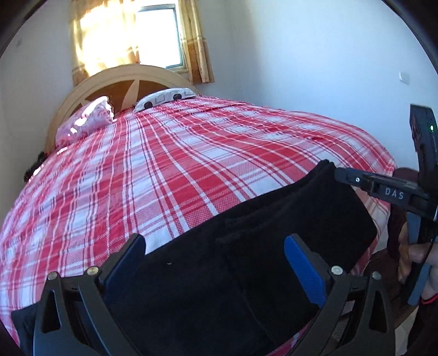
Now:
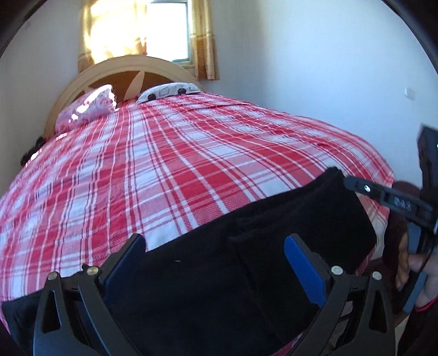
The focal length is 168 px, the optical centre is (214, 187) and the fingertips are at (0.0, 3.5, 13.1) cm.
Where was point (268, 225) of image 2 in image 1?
[257, 225]
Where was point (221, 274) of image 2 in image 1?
[212, 275]
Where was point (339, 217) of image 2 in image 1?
[333, 211]
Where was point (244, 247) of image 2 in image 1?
[232, 248]
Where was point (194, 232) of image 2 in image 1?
[185, 236]
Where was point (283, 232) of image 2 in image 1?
[273, 231]
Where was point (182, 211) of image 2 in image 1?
[175, 216]
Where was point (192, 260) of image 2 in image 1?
[184, 262]
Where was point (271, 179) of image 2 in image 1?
[262, 177]
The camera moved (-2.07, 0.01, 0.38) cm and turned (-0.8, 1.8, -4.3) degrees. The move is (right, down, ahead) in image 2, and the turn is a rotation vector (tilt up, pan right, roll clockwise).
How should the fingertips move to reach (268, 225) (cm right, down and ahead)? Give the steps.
Match in image 1: (257, 225)
Lens distortion: small
Corrected for the turn = (257, 225) rotated by (0.8, -1.8, 4.3) degrees = (248, 225)
Parallax in x = 248 - 268 = -20 px
Pixels from centre = 248 - 214 = 34 px
Depth = (focal length × move right - pixels from centre × move ahead) / parallax = (168 × (-2.07) - 34 × 0.38) / (-20) = (-347.76 - 12.92) / (-20) = -360.68 / (-20) = 18.0 cm
Right of the camera ≈ 6.1 cm
Down from the camera ≈ 4.4 cm
From the fingertips = (right, down, depth) - fingertips = (6.1, 4.4, 18.0) - (0.0, 3.5, 13.1) = (6.1, 0.9, 4.9) cm
Between the fingers? no
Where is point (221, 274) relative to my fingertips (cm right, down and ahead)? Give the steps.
Match in image 1: (212, 275)
Lens distortion: too large to triangulate
Estimated depth ≈ 14.6 cm
Right of the camera ≈ 0.7 cm
Down from the camera ≈ 8.4 cm
From the fingertips = (right, down, depth) - fingertips = (0.7, 8.4, 14.6) - (0.0, 3.5, 13.1) = (0.7, 4.9, 1.5) cm
Between the fingers? no
